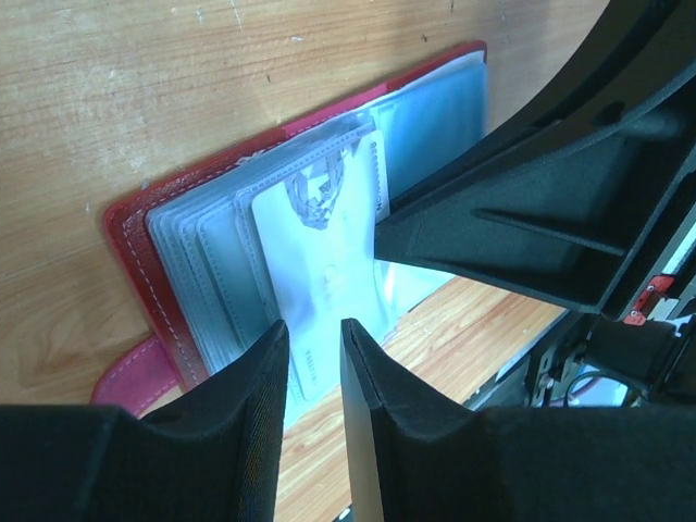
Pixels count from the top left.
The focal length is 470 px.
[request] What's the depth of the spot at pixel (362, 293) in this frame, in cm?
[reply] 17.7cm
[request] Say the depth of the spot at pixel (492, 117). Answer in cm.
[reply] 22.2cm
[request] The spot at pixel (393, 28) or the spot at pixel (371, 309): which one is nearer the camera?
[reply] the spot at pixel (393, 28)
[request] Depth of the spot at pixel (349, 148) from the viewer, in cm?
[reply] 14.9cm
